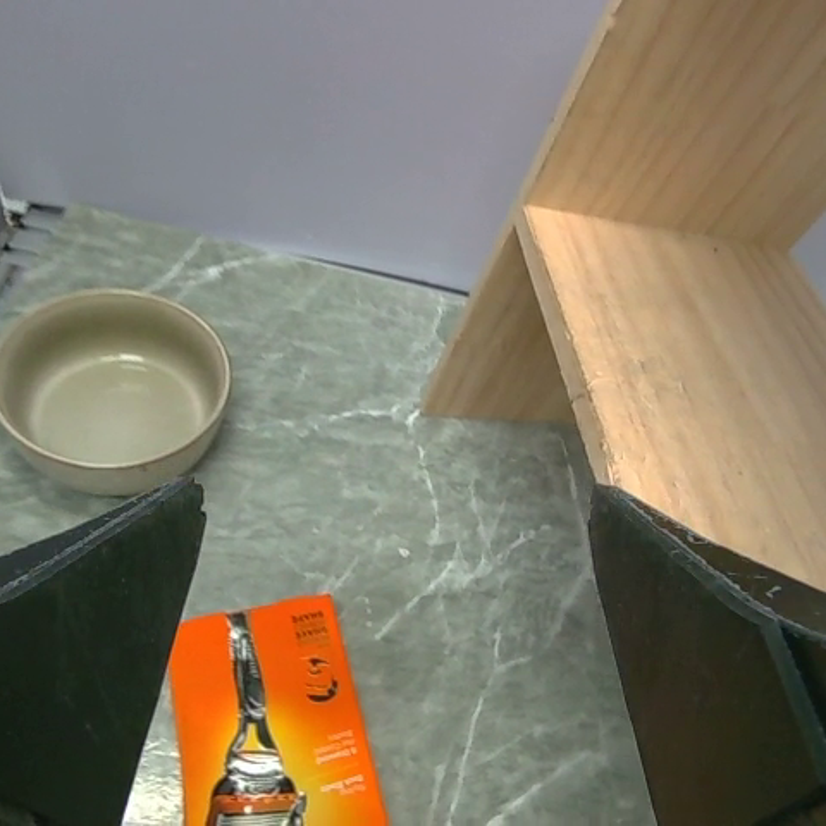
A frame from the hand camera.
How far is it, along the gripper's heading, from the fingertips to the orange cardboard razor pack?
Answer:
28mm.
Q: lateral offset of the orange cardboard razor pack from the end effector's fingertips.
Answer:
Left: 79mm.
